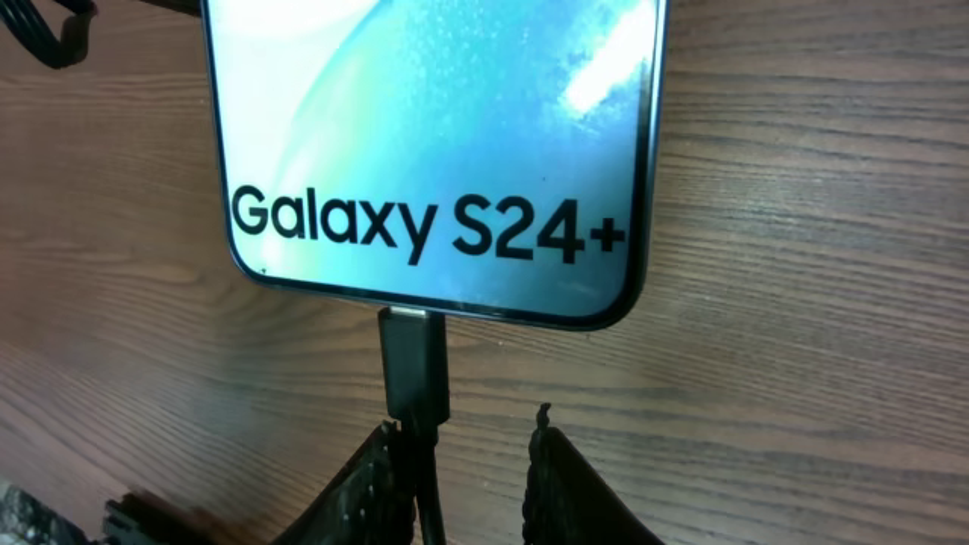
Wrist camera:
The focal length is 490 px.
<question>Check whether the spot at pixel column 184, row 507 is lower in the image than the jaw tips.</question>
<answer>yes</answer>
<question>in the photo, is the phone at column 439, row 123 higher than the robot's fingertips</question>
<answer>yes</answer>
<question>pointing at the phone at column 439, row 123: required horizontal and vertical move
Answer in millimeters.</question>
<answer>6 to the left, 61 up</answer>
